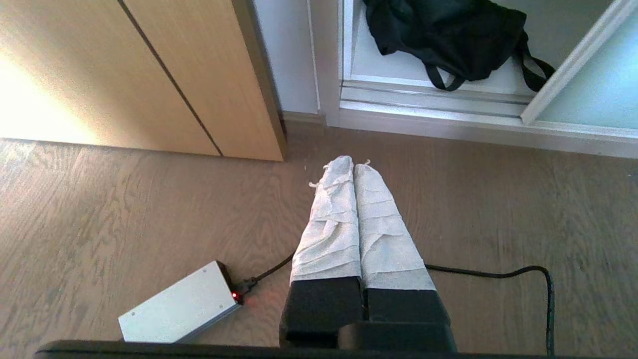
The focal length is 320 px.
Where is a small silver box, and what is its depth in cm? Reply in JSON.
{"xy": [196, 302], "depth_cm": 63.5}
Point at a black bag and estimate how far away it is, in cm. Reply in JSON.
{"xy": [461, 34], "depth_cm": 76.5}
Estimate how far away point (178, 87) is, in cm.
57.9
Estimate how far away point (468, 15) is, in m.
0.773
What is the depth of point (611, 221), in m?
0.714
